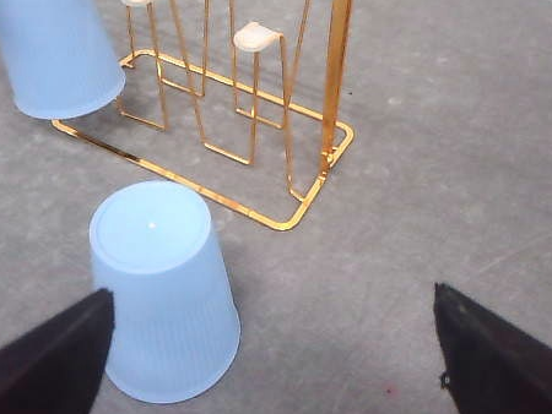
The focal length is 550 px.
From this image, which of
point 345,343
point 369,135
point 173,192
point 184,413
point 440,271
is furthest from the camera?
point 369,135

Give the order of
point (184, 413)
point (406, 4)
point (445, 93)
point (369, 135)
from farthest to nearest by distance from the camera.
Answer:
1. point (406, 4)
2. point (445, 93)
3. point (369, 135)
4. point (184, 413)

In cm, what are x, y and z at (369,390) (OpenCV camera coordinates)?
(5.4, 10.5, 32.6)

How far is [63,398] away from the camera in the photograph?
0.332 ft

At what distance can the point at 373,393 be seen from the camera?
32.4 centimetres

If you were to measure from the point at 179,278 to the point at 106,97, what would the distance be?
208mm

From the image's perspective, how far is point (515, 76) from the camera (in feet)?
1.727

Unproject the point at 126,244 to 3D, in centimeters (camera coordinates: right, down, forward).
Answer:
(-6.8, 1.7, 25.3)

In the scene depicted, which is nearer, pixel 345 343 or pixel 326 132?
pixel 345 343

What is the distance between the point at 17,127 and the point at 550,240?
1.378 feet

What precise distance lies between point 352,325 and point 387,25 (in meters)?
0.356

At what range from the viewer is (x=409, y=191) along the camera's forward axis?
425mm

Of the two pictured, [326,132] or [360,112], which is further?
[360,112]

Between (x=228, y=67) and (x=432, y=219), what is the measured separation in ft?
0.782

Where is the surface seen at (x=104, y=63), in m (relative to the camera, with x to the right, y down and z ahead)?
(-0.125, -0.105, 0.400)

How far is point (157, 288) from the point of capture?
25.2cm

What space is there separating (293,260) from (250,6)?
33.2 cm

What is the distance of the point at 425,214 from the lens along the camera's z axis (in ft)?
1.349

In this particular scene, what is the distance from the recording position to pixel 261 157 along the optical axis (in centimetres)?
44.2

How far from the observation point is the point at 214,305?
0.288 metres

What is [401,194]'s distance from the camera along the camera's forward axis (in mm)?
423

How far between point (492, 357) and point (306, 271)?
0.909ft
